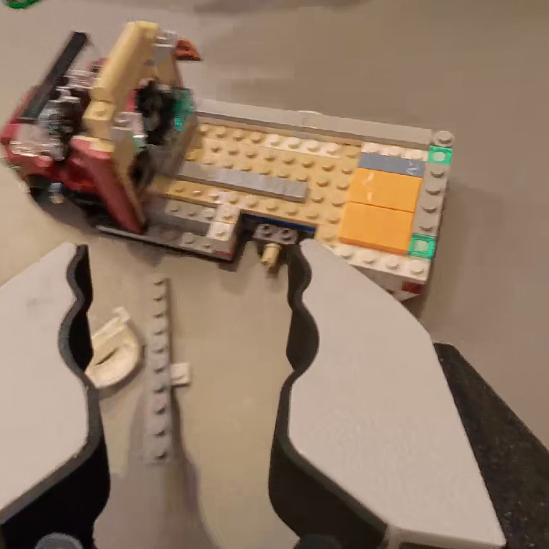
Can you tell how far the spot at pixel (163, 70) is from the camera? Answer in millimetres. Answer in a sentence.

From the lens, the spot at pixel (163, 70) is about 195 millimetres away.

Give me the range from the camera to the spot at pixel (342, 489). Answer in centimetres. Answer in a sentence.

Relative to the camera, the spot at pixel (342, 489) sits at a depth of 6.8 centimetres.

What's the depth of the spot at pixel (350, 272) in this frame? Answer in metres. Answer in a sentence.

The spot at pixel (350, 272) is at a depth of 0.116 metres.

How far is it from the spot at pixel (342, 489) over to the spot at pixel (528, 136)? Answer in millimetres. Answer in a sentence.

Taking depth into account, the spot at pixel (342, 489) and the spot at pixel (528, 136) are 214 millimetres apart.

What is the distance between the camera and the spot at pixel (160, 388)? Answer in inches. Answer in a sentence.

From where the picture was taken, the spot at pixel (160, 388) is about 6.9 inches away.

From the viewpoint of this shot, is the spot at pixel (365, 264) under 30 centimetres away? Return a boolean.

true

